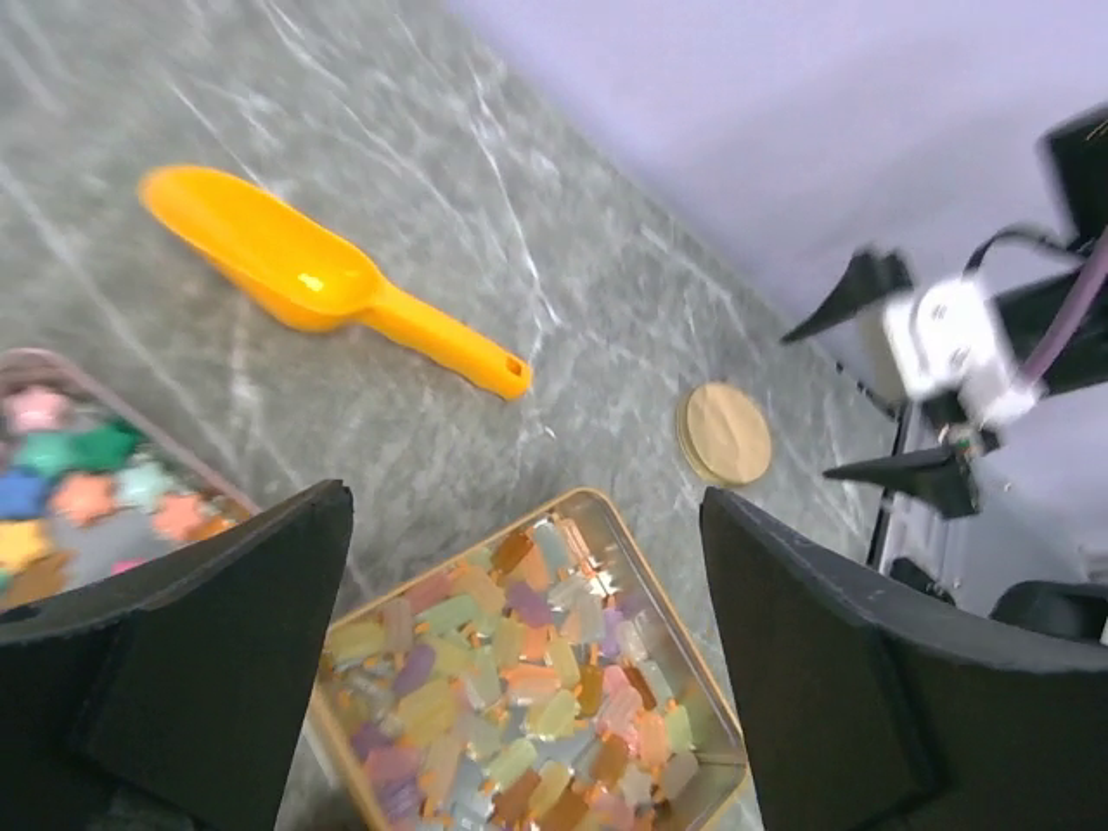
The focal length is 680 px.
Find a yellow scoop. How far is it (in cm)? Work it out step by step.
Pixel: (309, 277)
Edge pixels: (306, 331), (356, 250)
Size in pixels = √((356 − 306)² + (331 − 250)²) = 95 px
Real size ≈ 5.5 cm
Depth = focal length × real size ÷ size in pixels = 680 × 5.5 ÷ 95 = 39.4 cm
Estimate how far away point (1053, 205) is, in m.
0.501
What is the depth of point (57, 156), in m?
0.364
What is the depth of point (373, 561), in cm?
36.4
